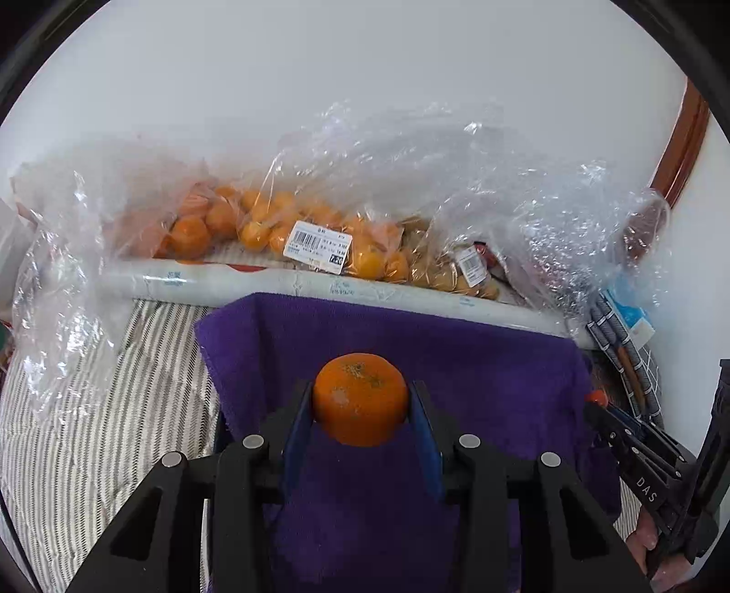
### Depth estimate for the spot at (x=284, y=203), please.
0.249 metres.

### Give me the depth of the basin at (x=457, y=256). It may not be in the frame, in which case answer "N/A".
N/A

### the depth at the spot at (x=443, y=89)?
0.217 metres.

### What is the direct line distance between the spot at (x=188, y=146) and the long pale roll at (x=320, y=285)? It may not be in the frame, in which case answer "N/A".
0.228 metres.

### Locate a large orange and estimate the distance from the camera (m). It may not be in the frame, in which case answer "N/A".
(x=359, y=398), 0.100 metres

